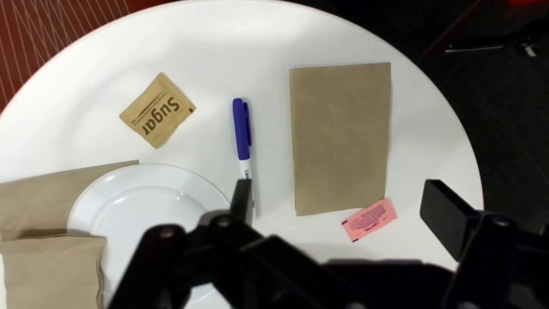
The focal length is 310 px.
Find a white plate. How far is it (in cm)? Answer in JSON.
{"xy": [149, 194], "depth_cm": 34.2}
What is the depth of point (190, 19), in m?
0.29
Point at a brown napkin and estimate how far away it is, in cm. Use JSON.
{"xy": [50, 268], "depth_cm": 35.0}
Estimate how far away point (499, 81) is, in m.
1.14
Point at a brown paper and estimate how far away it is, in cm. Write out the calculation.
Location: (340, 95)
Opposite edges: (339, 66), (345, 208)
Apparent size = sqrt((345 - 339)**2 + (208 - 66)**2) = 142 px
Physical size ~ 16.1 cm
Distance from the camera = focal length * physical size / apparent size = 310 * 16.1 / 142 = 35.1 cm
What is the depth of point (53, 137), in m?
0.32
